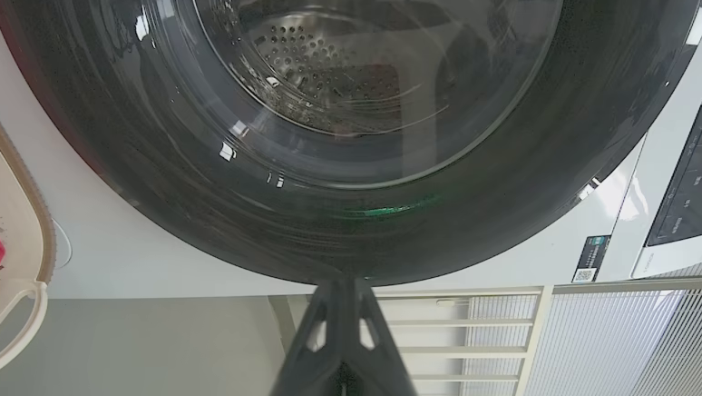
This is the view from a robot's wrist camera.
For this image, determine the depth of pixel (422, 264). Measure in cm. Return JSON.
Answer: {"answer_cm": 40.9}
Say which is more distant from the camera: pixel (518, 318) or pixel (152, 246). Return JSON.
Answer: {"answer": "pixel (518, 318)"}
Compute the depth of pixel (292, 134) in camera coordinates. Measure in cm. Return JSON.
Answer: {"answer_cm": 42.4}
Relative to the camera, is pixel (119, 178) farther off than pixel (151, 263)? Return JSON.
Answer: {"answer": false}
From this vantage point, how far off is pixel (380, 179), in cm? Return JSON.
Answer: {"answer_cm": 42.6}
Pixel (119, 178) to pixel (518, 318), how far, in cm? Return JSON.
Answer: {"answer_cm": 158.3}
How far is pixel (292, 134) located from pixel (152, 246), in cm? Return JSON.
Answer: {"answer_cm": 18.0}
